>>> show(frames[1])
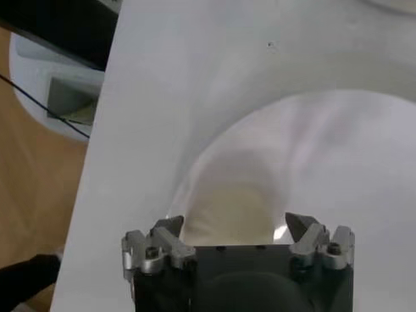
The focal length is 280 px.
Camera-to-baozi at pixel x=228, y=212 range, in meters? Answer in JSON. {"estimate_m": 0.250}
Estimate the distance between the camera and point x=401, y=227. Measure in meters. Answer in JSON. {"estimate_m": 0.239}
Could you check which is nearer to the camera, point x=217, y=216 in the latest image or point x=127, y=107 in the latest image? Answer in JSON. {"estimate": "point x=217, y=216 in the latest image"}
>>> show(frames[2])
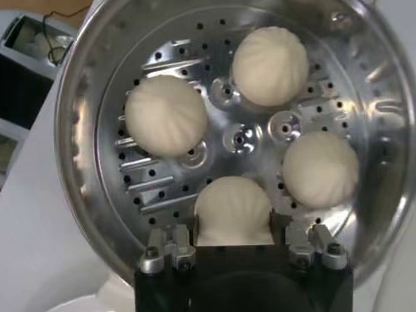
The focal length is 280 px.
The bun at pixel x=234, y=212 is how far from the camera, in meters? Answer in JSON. {"estimate_m": 0.225}
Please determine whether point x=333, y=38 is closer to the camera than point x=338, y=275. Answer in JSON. {"estimate": false}
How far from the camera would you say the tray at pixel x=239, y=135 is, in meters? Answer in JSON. {"estimate_m": 0.287}
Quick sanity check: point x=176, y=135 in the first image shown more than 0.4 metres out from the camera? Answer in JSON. {"estimate": false}
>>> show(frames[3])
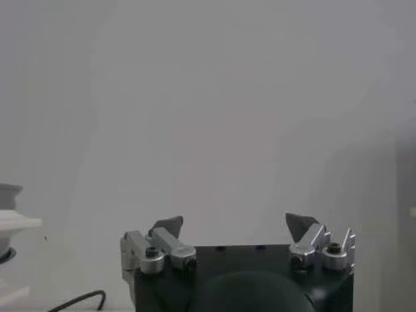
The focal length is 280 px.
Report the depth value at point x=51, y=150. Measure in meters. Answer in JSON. {"estimate_m": 0.588}
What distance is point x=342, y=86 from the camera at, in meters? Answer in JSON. {"estimate_m": 0.691}
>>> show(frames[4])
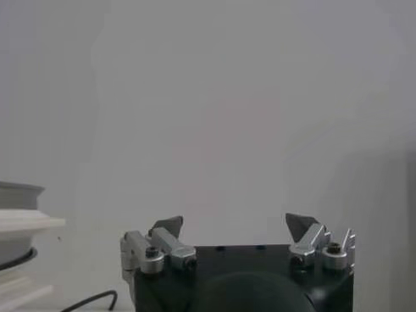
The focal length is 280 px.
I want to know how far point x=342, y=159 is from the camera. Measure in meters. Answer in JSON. {"estimate_m": 0.655}
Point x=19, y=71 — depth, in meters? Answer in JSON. {"estimate_m": 0.619}
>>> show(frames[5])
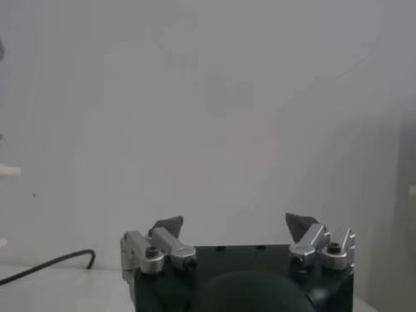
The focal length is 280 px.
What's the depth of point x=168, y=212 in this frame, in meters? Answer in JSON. {"estimate_m": 0.570}
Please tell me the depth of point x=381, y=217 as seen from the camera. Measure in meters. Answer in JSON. {"estimate_m": 0.627}
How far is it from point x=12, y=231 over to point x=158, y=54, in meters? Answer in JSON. {"estimate_m": 0.436}
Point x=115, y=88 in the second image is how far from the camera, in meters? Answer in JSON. {"estimate_m": 0.285}
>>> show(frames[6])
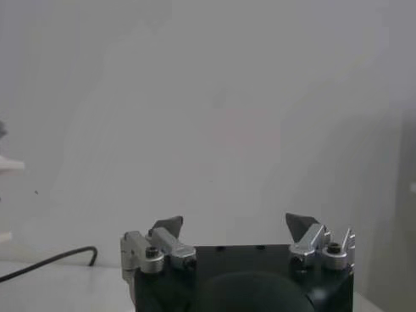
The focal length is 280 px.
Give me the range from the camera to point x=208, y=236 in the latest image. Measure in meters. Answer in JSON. {"estimate_m": 0.576}
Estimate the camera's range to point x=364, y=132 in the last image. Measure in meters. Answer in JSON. {"estimate_m": 0.640}
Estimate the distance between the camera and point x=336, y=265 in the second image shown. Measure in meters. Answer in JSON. {"estimate_m": 0.135}
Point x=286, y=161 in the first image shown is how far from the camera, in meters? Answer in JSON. {"estimate_m": 0.253}
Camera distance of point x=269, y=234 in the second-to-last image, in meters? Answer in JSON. {"estimate_m": 0.592}
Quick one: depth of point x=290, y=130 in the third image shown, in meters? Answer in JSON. {"estimate_m": 0.653}
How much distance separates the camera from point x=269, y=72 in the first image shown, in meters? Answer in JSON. {"estimate_m": 0.273}
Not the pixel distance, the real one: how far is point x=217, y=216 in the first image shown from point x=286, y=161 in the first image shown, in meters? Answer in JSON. {"estimate_m": 0.080}
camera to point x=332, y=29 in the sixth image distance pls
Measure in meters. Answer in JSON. {"estimate_m": 0.648}
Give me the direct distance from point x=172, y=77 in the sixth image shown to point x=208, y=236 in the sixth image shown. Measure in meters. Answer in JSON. {"estimate_m": 0.337}
